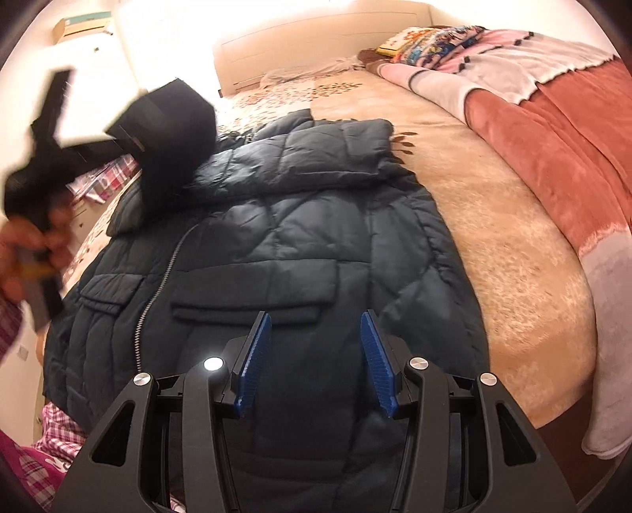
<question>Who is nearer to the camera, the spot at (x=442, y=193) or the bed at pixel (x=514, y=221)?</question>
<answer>bed at pixel (x=514, y=221)</answer>
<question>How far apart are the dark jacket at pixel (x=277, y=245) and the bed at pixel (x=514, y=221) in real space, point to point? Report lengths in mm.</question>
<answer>267</answer>
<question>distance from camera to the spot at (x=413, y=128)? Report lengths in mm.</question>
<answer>409</answer>
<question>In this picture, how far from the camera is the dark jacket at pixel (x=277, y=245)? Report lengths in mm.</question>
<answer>217</answer>
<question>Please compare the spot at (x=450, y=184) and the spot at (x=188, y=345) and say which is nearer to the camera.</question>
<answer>spot at (x=188, y=345)</answer>
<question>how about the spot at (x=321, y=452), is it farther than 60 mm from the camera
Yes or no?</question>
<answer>yes</answer>
